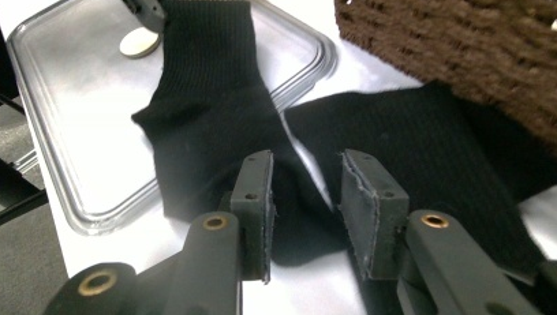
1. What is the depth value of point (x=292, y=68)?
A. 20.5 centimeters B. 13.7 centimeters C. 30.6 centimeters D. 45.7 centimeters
A. 20.5 centimeters
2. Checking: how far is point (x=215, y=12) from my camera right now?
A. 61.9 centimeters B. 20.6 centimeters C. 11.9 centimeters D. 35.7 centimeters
B. 20.6 centimeters
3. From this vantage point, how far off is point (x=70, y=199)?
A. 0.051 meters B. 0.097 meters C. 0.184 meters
C. 0.184 meters
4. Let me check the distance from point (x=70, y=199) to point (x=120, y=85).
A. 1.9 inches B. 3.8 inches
B. 3.8 inches
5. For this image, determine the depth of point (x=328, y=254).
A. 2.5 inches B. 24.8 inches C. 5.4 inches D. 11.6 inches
C. 5.4 inches
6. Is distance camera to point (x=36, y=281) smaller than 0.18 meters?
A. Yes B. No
B. No
